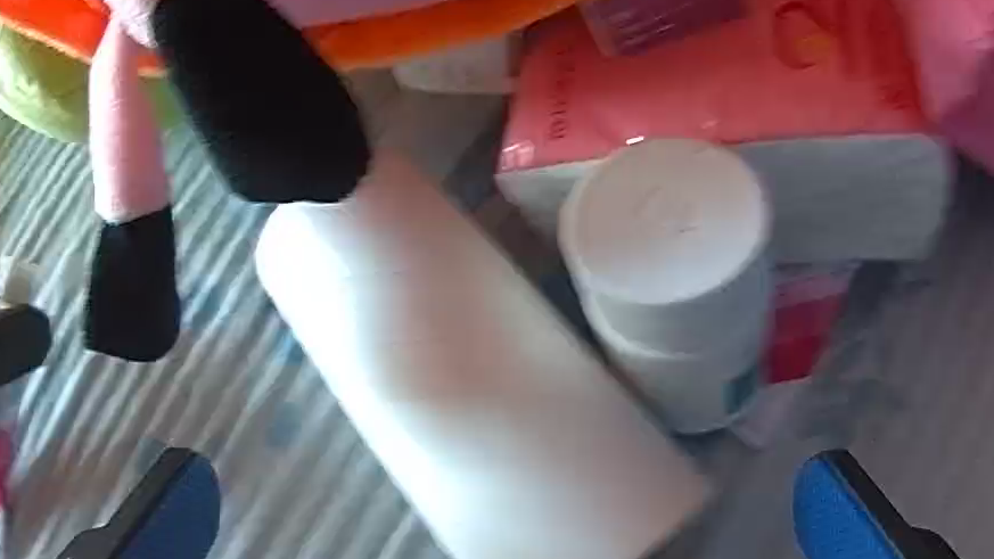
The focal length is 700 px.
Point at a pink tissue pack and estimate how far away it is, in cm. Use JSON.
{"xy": [807, 87], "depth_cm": 11.2}
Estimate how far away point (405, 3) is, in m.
0.108
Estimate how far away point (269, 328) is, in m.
0.176
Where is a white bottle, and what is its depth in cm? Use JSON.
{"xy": [535, 471], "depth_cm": 11.2}
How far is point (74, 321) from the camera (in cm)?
18.6
